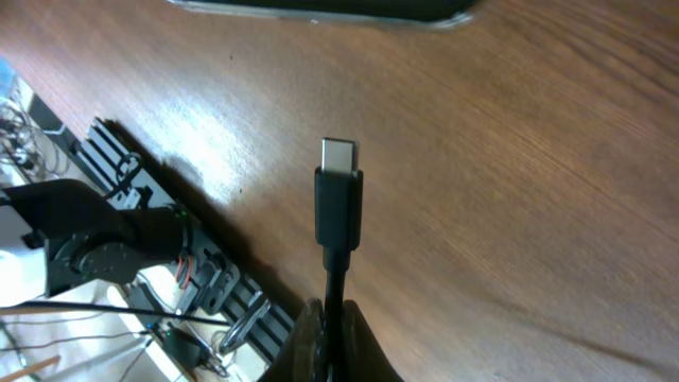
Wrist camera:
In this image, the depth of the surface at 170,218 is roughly thirty-six centimetres.
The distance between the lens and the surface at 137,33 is forty-four centimetres.
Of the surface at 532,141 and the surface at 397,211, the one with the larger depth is the surface at 397,211.
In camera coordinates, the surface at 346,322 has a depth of eight centimetres.
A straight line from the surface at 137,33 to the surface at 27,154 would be two hundred seven centimetres long.
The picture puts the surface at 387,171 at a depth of thirty-two centimetres.
